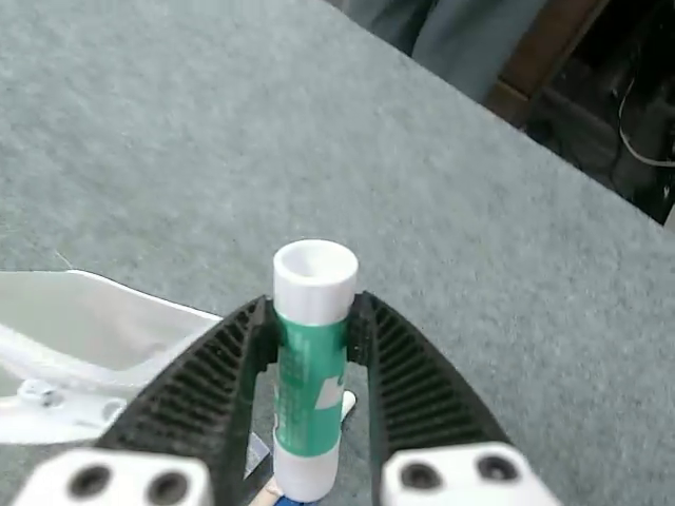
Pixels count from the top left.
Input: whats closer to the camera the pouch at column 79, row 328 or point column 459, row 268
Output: the pouch at column 79, row 328
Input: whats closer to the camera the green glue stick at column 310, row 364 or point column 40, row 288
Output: the green glue stick at column 310, row 364
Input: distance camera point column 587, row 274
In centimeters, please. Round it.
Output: 39 cm
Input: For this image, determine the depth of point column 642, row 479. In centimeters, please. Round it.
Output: 33 cm
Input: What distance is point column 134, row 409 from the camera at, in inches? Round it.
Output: 4 in
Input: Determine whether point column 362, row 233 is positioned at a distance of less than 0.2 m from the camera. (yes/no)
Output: no
